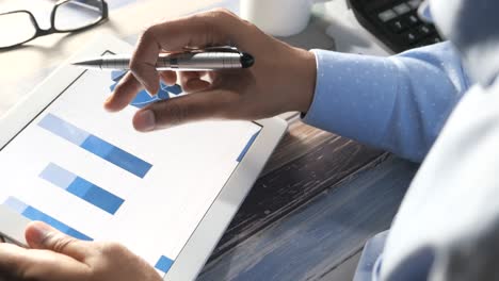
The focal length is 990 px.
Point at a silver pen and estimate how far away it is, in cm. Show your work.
Pixel: (179, 60)
Endpoints: (73, 64), (254, 60)
Size in pixels = sqrt((254 - 73)^2 + (64 - 60)^2) = 181 px
Physical size ≈ 13.5 cm
Distance from the camera = focal length * physical size / size in pixels = 990 * 13.5 / 181 = 73.8 cm
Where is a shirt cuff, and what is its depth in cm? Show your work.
Pixel: (353, 95)
Endpoints: (337, 52), (373, 145)
Size in pixels = sqrt((373 - 337)^2 + (145 - 52)^2) = 100 px
Physical size ≈ 8.1 cm
Distance from the camera = focal length * physical size / size in pixels = 990 * 8.1 / 100 = 80.2 cm
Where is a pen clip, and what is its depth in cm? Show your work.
Pixel: (219, 49)
Endpoints: (193, 50), (240, 51)
Size in pixels = sqrt((240 - 193)^2 + (51 - 50)^2) = 47 px
Physical size ≈ 3.6 cm
Distance from the camera = focal length * physical size / size in pixels = 990 * 3.6 / 47 = 75.8 cm
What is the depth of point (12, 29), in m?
0.888
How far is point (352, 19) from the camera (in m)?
0.936
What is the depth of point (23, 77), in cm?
84.7
